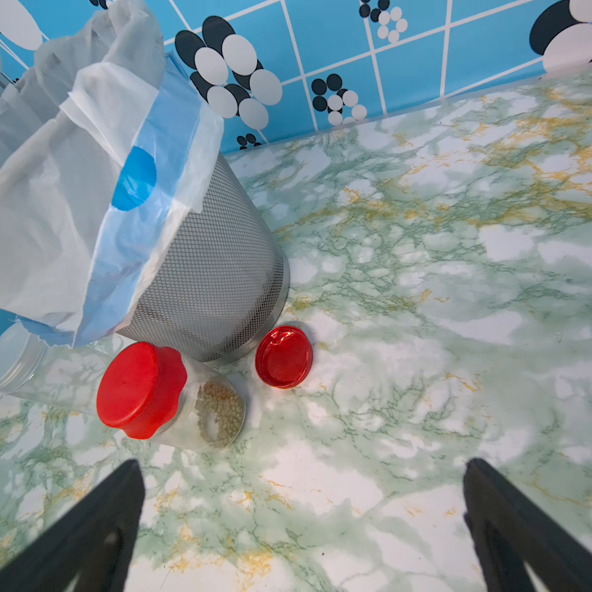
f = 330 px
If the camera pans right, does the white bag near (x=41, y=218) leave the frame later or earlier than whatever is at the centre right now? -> earlier
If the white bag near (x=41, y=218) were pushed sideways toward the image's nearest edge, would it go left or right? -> left
